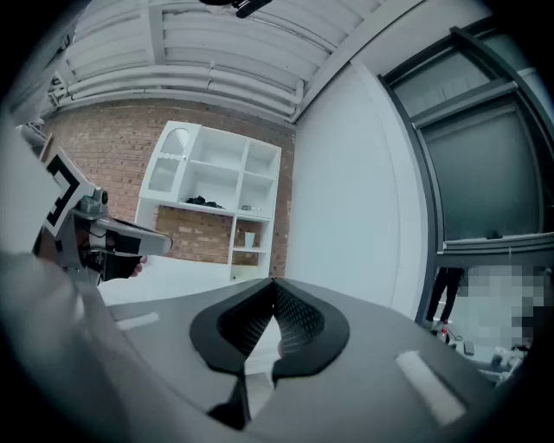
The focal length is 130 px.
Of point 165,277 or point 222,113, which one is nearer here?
point 165,277

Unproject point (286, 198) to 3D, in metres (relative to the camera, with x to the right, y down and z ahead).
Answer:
(0.136, -0.199, 1.463)

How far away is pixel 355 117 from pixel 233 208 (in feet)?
3.638

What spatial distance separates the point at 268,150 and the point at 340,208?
820mm

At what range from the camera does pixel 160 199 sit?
71.2 centimetres

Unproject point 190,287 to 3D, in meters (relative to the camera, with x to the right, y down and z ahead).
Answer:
(-0.704, 0.601, 0.904)

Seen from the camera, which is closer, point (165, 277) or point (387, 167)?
point (387, 167)

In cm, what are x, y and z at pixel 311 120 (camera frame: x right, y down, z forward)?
(41.7, -109.9, 128.0)

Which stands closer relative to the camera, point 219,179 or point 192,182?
point 192,182

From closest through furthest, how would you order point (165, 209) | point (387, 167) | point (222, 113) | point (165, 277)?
point (387, 167) < point (165, 277) < point (165, 209) < point (222, 113)

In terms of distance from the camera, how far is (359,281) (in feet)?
1.933

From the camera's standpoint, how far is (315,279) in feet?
2.993

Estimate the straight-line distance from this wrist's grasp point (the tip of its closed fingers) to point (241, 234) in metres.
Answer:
1.167

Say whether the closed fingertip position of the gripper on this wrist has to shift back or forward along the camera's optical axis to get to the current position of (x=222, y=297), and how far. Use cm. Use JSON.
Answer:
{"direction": "back", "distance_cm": 3.5}

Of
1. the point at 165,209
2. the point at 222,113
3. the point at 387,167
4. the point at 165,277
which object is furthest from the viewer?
the point at 222,113

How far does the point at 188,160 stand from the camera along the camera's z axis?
812 millimetres

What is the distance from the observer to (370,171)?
0.619 meters

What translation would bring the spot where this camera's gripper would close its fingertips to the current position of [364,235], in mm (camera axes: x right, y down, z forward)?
(492, 53, 514)

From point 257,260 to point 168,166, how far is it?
111.9cm

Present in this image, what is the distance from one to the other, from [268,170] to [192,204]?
2.623ft

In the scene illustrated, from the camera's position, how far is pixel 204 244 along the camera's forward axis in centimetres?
108.9

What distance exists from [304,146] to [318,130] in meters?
0.257

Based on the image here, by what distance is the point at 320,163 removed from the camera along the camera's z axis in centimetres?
106.3

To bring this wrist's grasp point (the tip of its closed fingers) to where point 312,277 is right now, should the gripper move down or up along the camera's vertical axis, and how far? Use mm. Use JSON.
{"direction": "down", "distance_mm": 428}

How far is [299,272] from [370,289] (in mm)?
659

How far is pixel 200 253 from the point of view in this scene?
3.495ft

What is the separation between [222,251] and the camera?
1.143 meters
